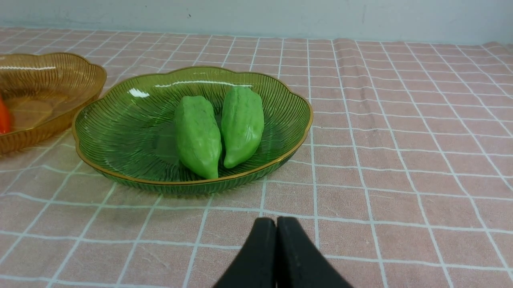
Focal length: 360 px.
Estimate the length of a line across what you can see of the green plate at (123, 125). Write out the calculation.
Physical span ≈ 23.4 cm
Edge pixels: (77, 151), (312, 110)
Span in the image = sqrt((312 - 77)^2 + (151 - 110)^2) = 239 px
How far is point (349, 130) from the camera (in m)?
0.442
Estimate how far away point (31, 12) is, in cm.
75.5
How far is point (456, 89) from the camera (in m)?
0.536
